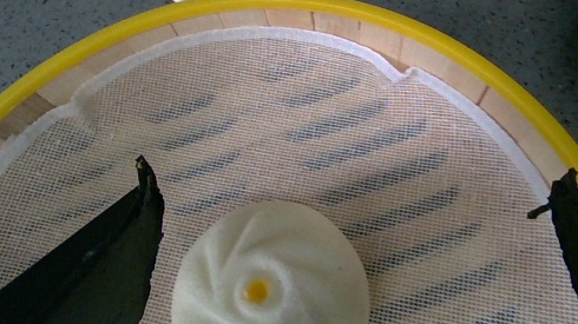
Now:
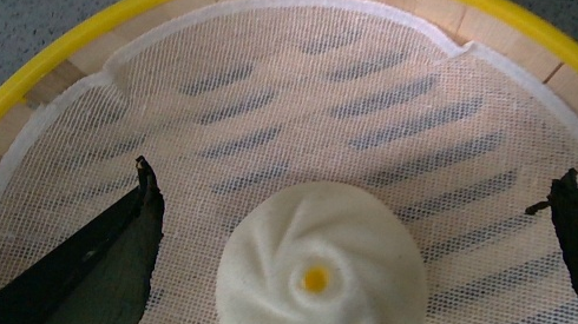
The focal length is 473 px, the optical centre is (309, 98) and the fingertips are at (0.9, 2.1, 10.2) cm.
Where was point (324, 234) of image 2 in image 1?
[268, 249]
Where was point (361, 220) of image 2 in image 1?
[304, 236]
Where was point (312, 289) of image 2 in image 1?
[254, 299]
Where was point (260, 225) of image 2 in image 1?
[210, 243]
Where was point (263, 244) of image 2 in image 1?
[212, 260]
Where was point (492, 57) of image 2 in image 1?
[431, 81]
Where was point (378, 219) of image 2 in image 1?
[321, 234]
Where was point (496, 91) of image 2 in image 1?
[437, 113]
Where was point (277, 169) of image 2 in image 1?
[235, 190]
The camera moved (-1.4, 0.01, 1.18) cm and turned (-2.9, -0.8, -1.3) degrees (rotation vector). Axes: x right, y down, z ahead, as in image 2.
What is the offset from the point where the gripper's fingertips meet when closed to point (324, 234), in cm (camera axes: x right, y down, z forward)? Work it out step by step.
Match in image 1: (268, 249)
Lens distortion: small
Without the rotation = (268, 249) rotated by (2.9, 0.8, 1.3) degrees = (272, 222)
Parallax in x = 272 - 324 = -52 px
Pixels from centre = 272 - 309 = -37 px
Depth = (focal length × move right - pixels from centre × move ahead) / parallax = (473 × (-1.4) - (-37) × 1.18) / (-52) = (-662.2 - (-43.66)) / (-52) = -618.54 / (-52) = 11.9 cm
Right of the camera = (x - centre x) × depth / focal length = (324 - 309) × 11.9 / 473 = 0.4 cm
Down from the camera = (y - centre y) × depth / focal length = (234 - 98) × 11.9 / 473 = 3.4 cm
Offset = (right, down, depth) - fingertips = (0.4, 3.4, 11.9) - (0.9, 2.1, 10.2) = (-0.5, 1.3, 1.7) cm
If I closed now, would that point be between the fingertips? no
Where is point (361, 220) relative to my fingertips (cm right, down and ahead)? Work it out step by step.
Match in image 1: (304, 236)
Lens distortion: small
Without the rotation = (304, 236) rotated by (2.9, 0.8, 1.3) degrees = (308, 210)
Parallax in x = 308 - 361 = -53 px
Pixels from centre = 308 - 309 = -1 px
Depth = (focal length × move right - pixels from centre × move ahead) / parallax = (473 × (-1.4) - (-1) × 1.18) / (-53) = (-662.2 - (-1.18)) / (-53) = -661.02 / (-53) = 12.5 cm
Right of the camera = (x - centre x) × depth / focal length = (361 - 309) × 12.5 / 473 = 1.4 cm
Down from the camera = (y - centre y) × depth / focal length = (220 - 98) × 12.5 / 473 = 3.2 cm
Offset = (right, down, depth) - fingertips = (1.4, 3.2, 12.5) - (0.9, 2.1, 10.2) = (0.5, 1.1, 2.3) cm
If I closed now, would that point be between the fingertips? no
